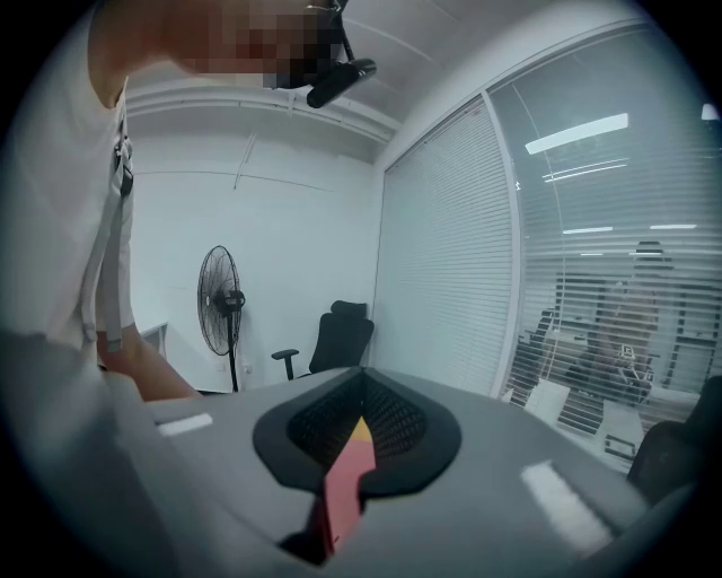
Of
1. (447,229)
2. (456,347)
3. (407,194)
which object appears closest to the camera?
(456,347)

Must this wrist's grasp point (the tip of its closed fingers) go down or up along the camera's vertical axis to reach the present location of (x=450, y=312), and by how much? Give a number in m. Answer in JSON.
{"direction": "down", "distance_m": 0.074}

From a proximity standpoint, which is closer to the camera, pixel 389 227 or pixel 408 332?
pixel 408 332

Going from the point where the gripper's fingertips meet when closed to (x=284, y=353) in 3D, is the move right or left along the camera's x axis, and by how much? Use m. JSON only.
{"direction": "left", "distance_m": 0.562}

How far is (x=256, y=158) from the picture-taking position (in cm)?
125.6

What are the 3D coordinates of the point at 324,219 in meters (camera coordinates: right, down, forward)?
(-0.362, -0.632, 1.532)

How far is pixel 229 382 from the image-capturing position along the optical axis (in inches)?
49.31

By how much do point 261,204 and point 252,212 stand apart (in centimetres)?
10.8

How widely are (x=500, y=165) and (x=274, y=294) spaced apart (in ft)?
5.743

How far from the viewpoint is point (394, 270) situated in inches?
49.01

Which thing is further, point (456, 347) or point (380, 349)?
point (380, 349)

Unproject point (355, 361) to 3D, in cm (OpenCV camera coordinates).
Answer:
(-5.4, 61.6, 132.1)

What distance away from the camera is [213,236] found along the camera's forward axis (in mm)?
1188

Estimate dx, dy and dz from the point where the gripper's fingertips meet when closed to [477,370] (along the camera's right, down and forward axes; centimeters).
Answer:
(50.0, 30.9, 49.8)

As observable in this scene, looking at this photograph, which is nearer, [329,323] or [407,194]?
[407,194]

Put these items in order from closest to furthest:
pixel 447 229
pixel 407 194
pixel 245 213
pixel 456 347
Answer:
1. pixel 456 347
2. pixel 447 229
3. pixel 407 194
4. pixel 245 213

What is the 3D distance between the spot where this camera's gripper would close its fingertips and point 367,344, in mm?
1460

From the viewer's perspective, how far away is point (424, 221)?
98.2 cm

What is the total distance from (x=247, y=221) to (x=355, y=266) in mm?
1091

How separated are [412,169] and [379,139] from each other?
0.676 metres

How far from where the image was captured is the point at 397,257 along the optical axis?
3.992 feet

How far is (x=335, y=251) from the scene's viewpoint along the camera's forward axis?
5.212 feet

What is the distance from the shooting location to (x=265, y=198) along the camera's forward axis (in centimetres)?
133.0

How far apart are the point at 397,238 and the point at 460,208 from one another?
0.544m

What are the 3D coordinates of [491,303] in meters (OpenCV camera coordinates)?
(0.522, 0.068, 0.594)

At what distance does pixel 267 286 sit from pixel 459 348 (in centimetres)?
148.7

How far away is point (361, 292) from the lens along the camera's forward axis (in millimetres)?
1687
